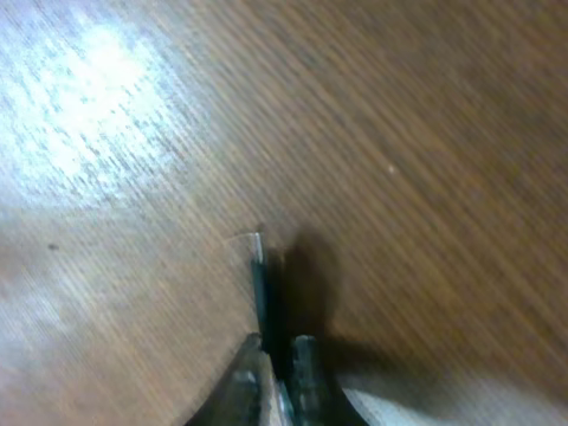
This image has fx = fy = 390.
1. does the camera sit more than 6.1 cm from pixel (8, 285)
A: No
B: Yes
B
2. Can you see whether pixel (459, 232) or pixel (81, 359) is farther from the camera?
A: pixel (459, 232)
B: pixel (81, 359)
B
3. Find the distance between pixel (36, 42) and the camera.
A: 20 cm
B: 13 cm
B
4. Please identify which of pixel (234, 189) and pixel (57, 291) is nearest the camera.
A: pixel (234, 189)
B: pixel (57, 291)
A
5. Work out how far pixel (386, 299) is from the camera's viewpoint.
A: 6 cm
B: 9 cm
B
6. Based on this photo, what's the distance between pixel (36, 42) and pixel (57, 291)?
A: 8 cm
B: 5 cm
A
